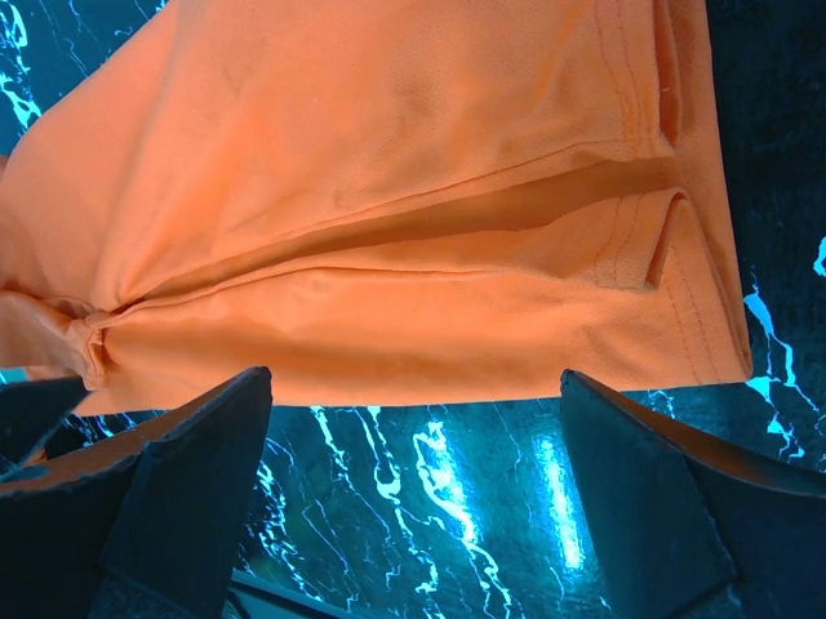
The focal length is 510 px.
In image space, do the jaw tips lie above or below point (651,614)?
Above.

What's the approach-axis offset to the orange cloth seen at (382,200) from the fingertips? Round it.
~9 cm.

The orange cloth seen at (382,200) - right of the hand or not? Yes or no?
No.

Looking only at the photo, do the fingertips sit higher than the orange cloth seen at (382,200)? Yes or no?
No.

